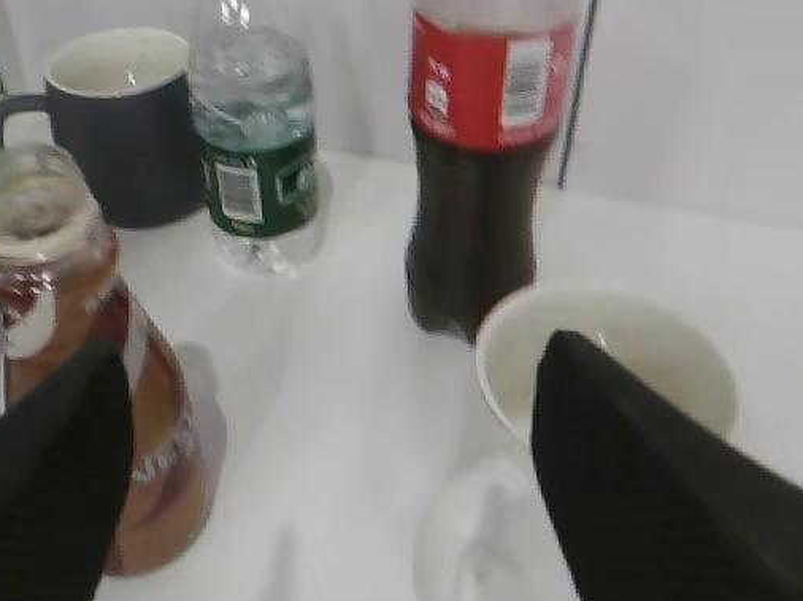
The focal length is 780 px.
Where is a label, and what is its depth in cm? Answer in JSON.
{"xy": [486, 91], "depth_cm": 27.2}
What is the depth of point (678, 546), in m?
0.078
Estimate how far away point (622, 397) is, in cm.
9.5
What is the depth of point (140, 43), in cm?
42.9
